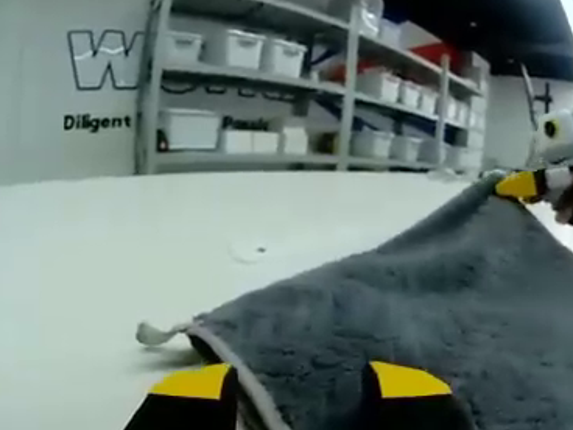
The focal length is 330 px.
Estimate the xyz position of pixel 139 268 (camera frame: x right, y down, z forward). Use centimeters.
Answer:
(-14.0, 5.0, 29.0)

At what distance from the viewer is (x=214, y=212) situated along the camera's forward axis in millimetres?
506

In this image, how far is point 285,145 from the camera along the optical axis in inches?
104.35

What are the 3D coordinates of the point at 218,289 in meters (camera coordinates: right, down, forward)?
(-0.057, 0.062, 0.270)

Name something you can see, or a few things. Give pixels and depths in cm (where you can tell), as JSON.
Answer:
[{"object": "towel", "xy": [444, 315]}, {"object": "white desk", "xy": [24, 299], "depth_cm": 20.1}]

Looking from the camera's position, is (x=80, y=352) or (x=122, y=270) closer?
(x=80, y=352)

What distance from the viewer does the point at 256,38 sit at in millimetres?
1926

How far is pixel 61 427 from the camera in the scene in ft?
0.353

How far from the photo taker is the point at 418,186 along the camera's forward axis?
39.38 inches

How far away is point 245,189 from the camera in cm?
72.4

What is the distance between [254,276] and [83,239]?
22.1cm

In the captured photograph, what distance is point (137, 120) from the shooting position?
7.526ft

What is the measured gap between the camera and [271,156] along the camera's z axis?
2.506 meters

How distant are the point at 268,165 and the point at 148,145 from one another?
122.7 centimetres

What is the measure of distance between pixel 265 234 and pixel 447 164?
4.244m

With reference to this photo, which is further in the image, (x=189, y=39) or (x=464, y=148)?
(x=464, y=148)

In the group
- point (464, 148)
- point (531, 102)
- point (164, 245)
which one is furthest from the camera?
point (464, 148)
